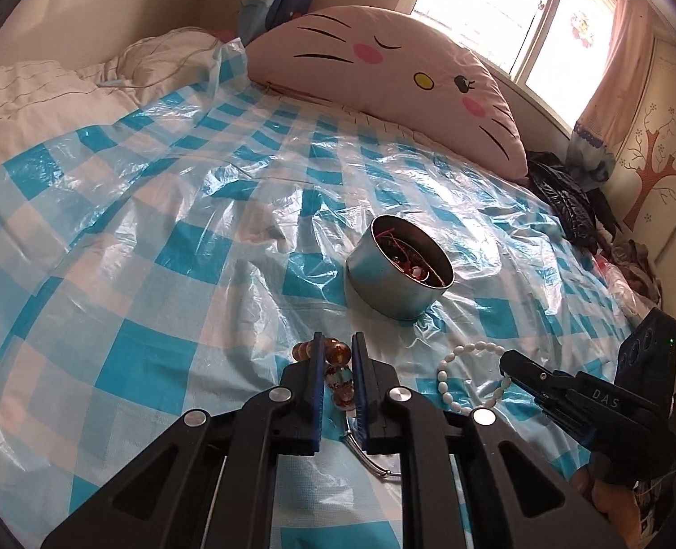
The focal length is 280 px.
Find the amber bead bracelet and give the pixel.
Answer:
(338,373)

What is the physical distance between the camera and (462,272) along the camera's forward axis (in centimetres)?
32.6

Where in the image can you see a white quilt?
[44, 96]

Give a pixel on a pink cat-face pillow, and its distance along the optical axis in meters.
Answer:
[381,78], 0.690 meters

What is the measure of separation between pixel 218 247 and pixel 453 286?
0.847ft

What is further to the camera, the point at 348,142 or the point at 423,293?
the point at 348,142

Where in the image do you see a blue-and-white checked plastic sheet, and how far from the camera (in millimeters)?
(156,258), 188 millimeters

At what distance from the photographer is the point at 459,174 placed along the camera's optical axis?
695 mm

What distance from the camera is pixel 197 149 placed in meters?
0.33

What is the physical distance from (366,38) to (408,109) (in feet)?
0.90

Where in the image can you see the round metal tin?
(397, 276)

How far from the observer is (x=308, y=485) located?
0.10 meters

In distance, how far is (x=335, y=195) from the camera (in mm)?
352

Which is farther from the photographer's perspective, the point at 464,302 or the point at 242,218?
the point at 464,302

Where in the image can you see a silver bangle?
(365, 459)

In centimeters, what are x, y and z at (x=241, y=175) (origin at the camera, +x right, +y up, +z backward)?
(-11.9, 12.2, -31.1)

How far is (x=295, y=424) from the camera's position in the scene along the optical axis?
6.8 cm

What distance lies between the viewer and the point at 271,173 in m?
0.34

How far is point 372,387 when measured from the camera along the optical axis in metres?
0.08

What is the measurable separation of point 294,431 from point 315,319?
0.14 meters

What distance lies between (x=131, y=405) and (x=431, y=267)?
0.29 metres

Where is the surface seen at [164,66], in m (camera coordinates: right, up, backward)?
(-0.389, 0.469, -0.394)

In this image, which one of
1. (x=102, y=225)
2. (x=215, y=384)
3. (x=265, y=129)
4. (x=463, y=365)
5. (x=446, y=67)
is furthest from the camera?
(x=446, y=67)
